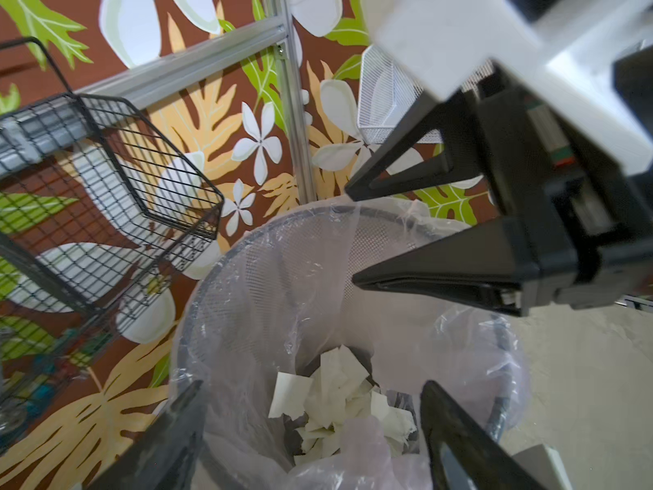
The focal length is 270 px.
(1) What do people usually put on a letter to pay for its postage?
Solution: A stamp
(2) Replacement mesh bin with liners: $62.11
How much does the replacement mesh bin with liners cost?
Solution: $62.11
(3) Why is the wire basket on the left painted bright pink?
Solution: It isn't pink; it's black.
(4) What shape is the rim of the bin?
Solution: Round
(5) Taking depth into account, what's the distance between the lined bin at pixel (262, 271) and the spot at pixel (547, 228)?
Solution: 246 mm
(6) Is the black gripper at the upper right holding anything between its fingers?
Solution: No, nothing
